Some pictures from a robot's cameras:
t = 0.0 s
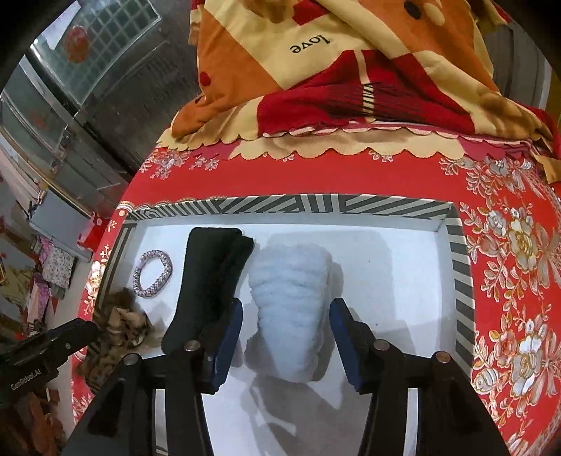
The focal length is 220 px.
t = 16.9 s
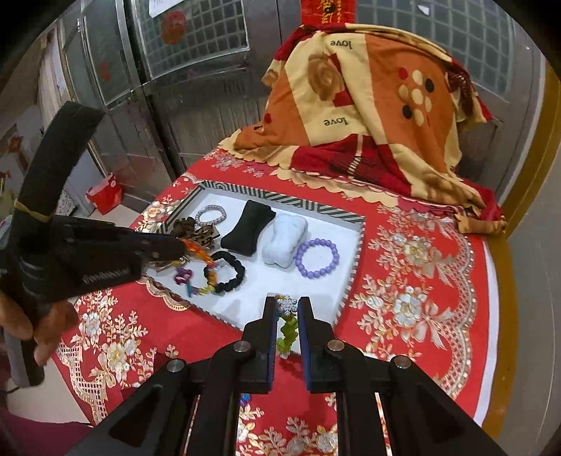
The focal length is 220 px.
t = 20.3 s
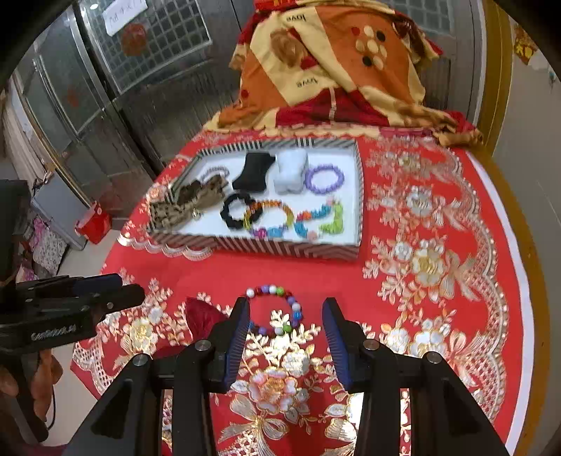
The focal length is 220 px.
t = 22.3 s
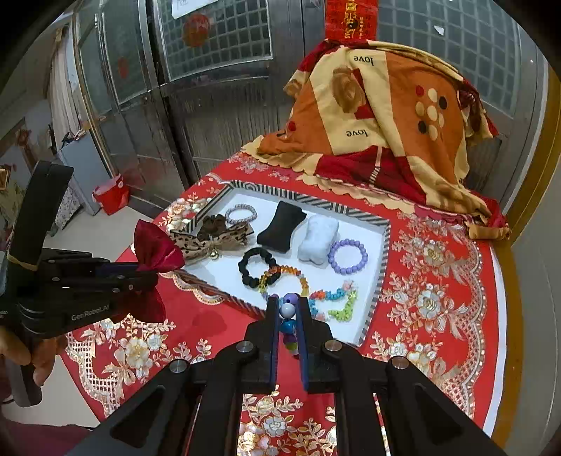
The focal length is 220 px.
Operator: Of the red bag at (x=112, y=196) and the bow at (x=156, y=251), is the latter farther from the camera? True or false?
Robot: False.
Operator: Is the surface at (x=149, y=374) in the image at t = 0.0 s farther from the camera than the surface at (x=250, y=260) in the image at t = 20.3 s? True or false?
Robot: False.
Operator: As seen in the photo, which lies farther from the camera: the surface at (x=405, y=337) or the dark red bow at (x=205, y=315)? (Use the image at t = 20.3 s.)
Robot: The dark red bow at (x=205, y=315).
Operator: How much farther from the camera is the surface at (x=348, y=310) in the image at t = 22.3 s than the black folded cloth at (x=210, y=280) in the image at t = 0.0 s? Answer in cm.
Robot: 13.1 cm.
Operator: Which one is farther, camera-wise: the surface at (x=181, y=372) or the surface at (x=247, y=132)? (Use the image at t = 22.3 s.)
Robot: The surface at (x=247, y=132).
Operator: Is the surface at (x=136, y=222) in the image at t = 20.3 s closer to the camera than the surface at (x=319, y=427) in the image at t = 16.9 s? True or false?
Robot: False.
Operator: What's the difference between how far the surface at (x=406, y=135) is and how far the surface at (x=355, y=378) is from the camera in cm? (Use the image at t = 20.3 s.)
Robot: 32.2 cm.
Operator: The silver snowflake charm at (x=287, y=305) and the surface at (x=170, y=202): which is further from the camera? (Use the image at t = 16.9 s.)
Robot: The surface at (x=170, y=202).
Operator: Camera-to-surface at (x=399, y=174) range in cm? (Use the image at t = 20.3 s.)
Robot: 32.2 cm.
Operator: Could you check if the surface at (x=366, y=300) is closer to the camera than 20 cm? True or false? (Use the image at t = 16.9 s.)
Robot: False.
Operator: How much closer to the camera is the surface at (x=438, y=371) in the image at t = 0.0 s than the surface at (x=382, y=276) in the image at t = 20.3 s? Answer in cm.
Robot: 17.9 cm.
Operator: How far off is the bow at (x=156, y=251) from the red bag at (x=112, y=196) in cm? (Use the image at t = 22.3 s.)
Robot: 246.6 cm.
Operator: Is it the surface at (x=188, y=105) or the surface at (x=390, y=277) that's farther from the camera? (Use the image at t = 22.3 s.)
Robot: The surface at (x=188, y=105).
